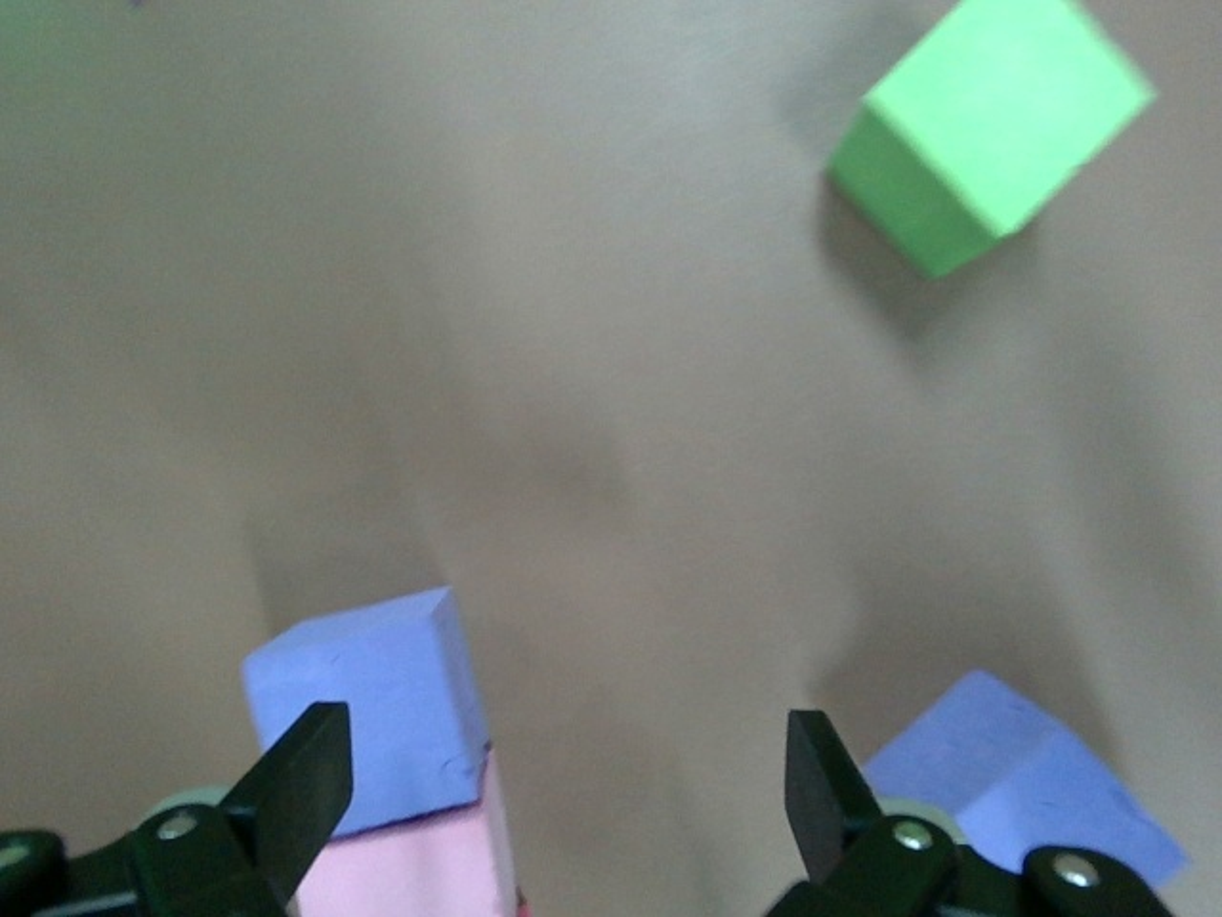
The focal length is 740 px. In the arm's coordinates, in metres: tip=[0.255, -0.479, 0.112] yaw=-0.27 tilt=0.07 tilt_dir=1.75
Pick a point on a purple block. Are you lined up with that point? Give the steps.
Purple block: at (982, 755)
Going straight down, the gripper lands at: (600, 620)
Offset right in the image ≈ 0.129 m
Offset up in the image ≈ -0.039 m
Image right, in the arm's axes = (cos(yaw), sin(yaw)) = (cos(-0.27), sin(-0.27)) = (0.964, -0.267)
Image up, in the arm's axes = (-sin(yaw), cos(yaw)) = (0.267, 0.964)
Move = offset right × image right + offset up × image up = 0.129 × (0.964, -0.267) + (-0.039) × (0.267, 0.964) = (0.114, -0.072) m
Target = tip + move = (0.255, -0.479) + (0.114, -0.072) = (0.369, -0.551) m
Distance to move = √(0.114² + (-0.072)²) = 0.135 m
Lined up (within 0.02 m)? 0.135 ≥ 0.02, so no
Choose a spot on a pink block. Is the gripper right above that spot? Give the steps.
Pink block: at (443, 864)
Going straight down, the gripper lands at: (600, 620)
Offset right in the image ≈ -0.048 m
Offset up in the image ≈ -0.063 m
Image right, in the arm's axes = (cos(yaw), sin(yaw)) = (cos(-0.27), sin(-0.27)) = (0.964, -0.267)
Image up, in the arm's axes = (-sin(yaw), cos(yaw)) = (0.267, 0.964)
Move = offset right × image right + offset up × image up = -0.048 × (0.964, -0.267) + (-0.063) × (0.267, 0.964) = (-0.063, -0.048) m
Target = tip + move = (0.255, -0.479) + (-0.063, -0.048) = (0.192, -0.527) m
Distance to move = √((-0.063)² + (-0.048)²) = 0.079 m
Lined up (within 0.02 m)? 0.079 ≥ 0.02, so no
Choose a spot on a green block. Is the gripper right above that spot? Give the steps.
Green block: at (1016, 90)
Going straight down, the gripper lands at: (600, 620)
Offset right in the image ≈ 0.128 m
Offset up in the image ≈ 0.169 m
Image right, in the arm's axes = (cos(yaw), sin(yaw)) = (cos(-0.27), sin(-0.27)) = (0.964, -0.267)
Image up, in the arm's axes = (-sin(yaw), cos(yaw)) = (0.267, 0.964)
Move = offset right × image right + offset up × image up = 0.128 × (0.964, -0.267) + 0.169 × (0.267, 0.964) = (0.169, 0.129) m
Target = tip + move = (0.255, -0.479) + (0.169, 0.129) = (0.424, -0.350) m
Distance to move = √(0.169² + 0.129²) = 0.213 m
Lined up (within 0.02 m)? 0.213 ≥ 0.02, so no
